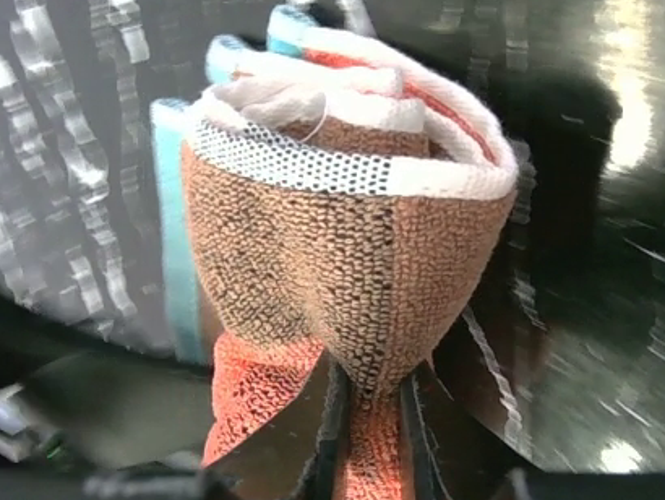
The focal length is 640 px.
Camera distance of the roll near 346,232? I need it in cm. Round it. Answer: Estimated at 11 centimetres.
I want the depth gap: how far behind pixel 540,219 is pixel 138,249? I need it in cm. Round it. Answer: Pixel 138,249 is 14 centimetres farther back.
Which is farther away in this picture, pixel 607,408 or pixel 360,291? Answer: The more distant is pixel 607,408.
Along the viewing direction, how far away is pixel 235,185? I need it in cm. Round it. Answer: About 12 centimetres.
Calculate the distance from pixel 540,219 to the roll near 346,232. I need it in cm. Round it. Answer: About 5 centimetres, straight-line.
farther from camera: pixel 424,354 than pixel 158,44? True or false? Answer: false
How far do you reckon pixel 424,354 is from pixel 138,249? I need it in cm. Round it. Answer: I'd say 18 centimetres.
